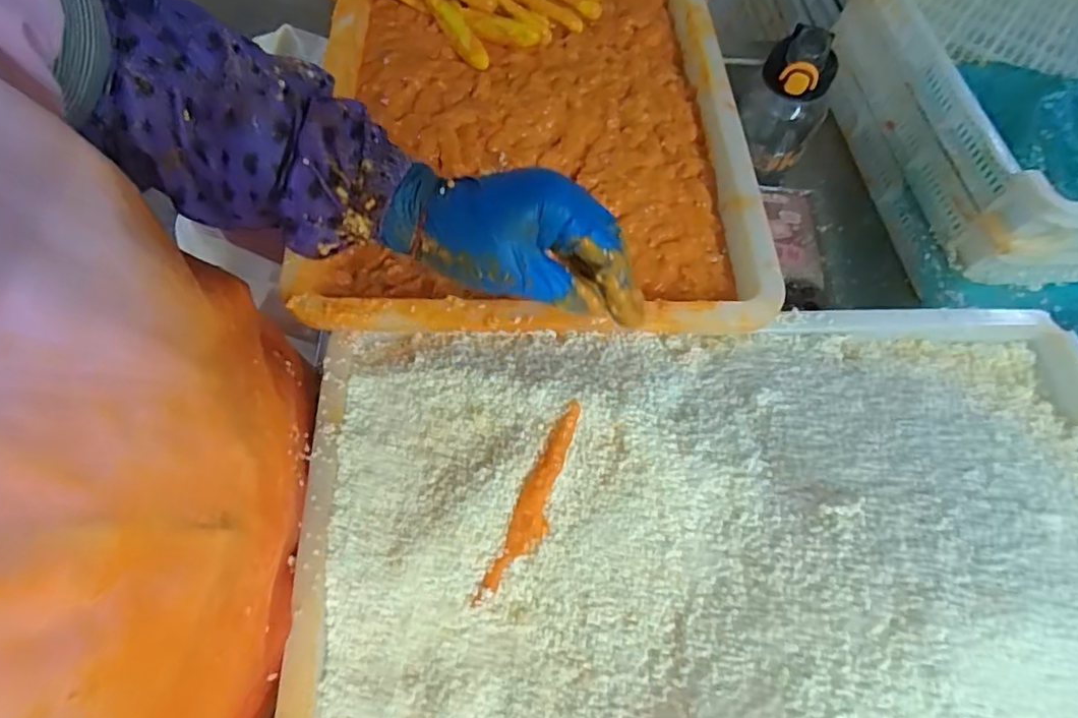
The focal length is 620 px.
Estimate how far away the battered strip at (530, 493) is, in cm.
39.2
